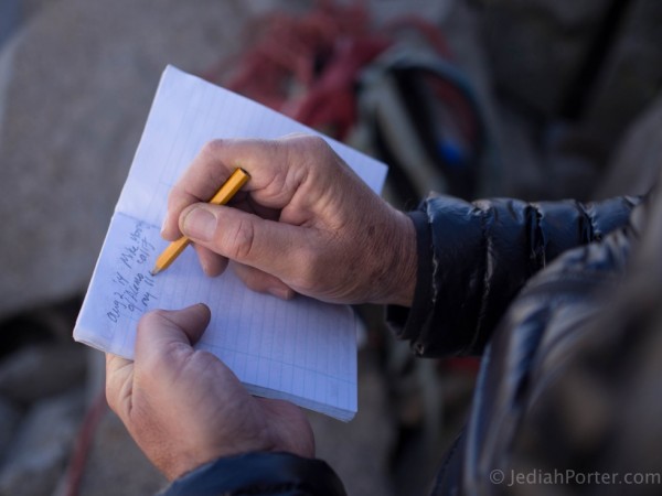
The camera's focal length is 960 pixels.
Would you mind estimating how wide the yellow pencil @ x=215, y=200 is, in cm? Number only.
0.8

